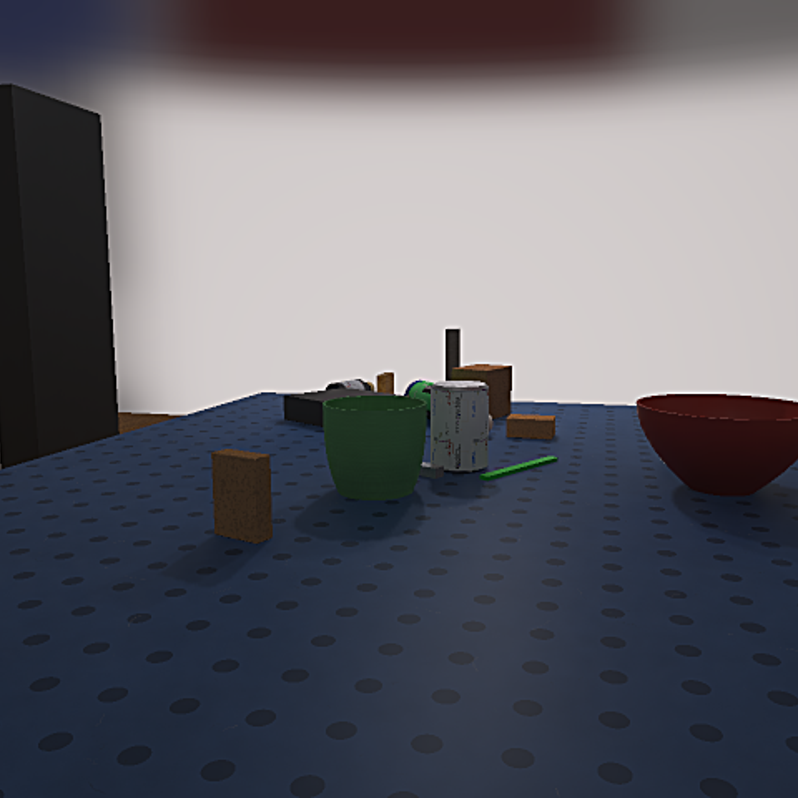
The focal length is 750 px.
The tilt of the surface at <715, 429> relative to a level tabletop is 78 degrees.
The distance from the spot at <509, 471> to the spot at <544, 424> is 9.4 in.
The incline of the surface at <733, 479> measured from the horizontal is 48 degrees.
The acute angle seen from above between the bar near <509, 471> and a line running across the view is 44 degrees.
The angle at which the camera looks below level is 8 degrees.
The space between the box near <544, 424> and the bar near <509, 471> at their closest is 5.6 in.
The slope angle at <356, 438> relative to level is 87 degrees.
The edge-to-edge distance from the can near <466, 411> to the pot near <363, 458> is 2.2 in.
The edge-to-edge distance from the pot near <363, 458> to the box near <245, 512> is 5.2 in.
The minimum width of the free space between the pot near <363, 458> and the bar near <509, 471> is 3.3 in.
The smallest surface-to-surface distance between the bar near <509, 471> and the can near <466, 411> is 0.8 in.
